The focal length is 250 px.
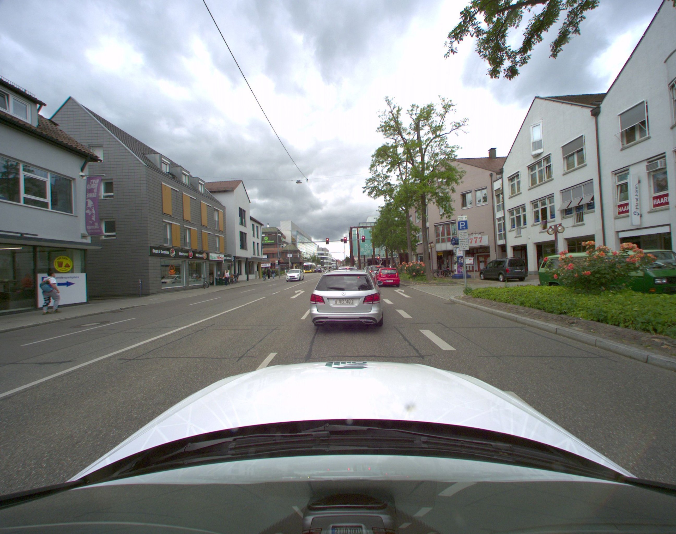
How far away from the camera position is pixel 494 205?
31.1 metres

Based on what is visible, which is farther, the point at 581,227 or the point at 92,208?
the point at 581,227

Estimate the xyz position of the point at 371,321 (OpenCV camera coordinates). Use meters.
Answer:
(0.76, 1.47, 6.70)

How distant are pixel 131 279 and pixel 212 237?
9.56m

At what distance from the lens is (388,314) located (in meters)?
8.07

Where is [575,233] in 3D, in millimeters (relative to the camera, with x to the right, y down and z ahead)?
(17846, -2401, 19345)

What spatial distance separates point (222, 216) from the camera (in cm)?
2880

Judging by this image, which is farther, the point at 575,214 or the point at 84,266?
the point at 575,214

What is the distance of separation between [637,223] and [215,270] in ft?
112

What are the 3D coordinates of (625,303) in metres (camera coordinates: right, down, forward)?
(6.02, 0.79, 5.38)

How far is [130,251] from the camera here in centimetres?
1751

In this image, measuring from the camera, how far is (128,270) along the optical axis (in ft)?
57.4

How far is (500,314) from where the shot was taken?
7.60 metres

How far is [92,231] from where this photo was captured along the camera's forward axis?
44.0 feet

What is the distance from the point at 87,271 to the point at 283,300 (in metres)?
11.4

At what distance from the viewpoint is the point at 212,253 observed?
85.7ft

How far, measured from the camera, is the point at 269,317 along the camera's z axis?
779 centimetres

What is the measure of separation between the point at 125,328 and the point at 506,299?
11482mm

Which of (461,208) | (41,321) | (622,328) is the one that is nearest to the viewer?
(622,328)

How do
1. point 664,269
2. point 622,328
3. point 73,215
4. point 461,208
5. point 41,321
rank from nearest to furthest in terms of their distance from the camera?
point 622,328 < point 664,269 < point 41,321 < point 73,215 < point 461,208

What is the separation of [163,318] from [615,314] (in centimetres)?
1185

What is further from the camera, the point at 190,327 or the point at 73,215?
the point at 73,215

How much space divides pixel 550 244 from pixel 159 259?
115 ft
